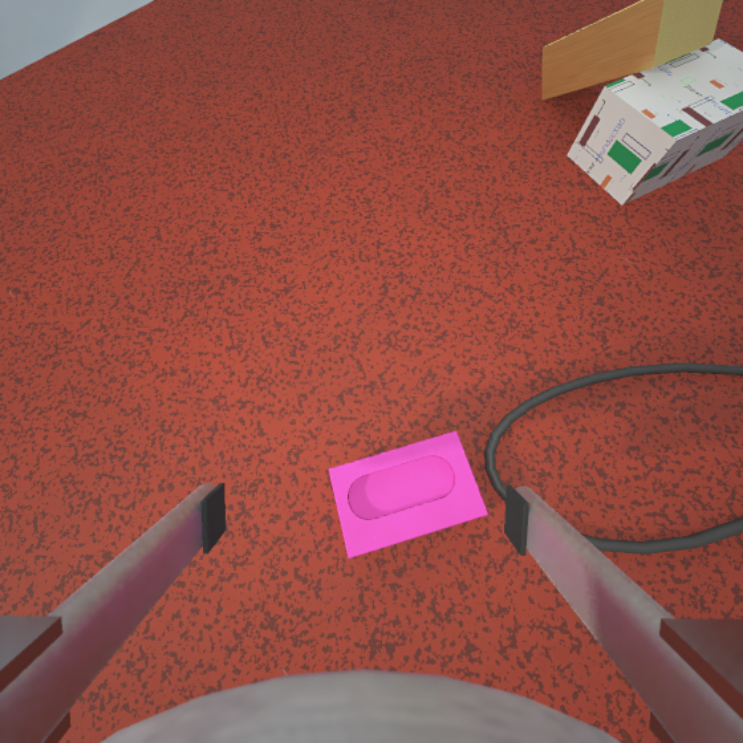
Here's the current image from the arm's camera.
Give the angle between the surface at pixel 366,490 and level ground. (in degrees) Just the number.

0

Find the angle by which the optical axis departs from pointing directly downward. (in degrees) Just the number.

20

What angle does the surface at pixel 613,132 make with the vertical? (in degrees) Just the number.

0

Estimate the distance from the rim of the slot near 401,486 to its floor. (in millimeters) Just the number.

5

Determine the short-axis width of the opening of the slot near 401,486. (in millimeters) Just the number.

21

